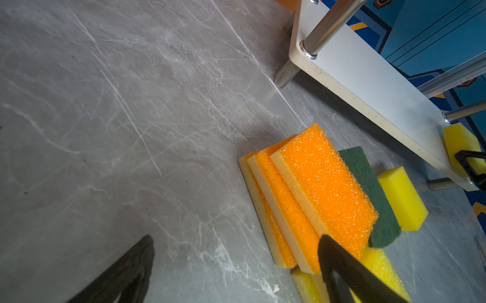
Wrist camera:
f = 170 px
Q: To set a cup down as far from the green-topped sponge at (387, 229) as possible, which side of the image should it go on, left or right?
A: Left
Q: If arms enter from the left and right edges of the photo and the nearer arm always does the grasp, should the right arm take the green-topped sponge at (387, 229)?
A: Yes
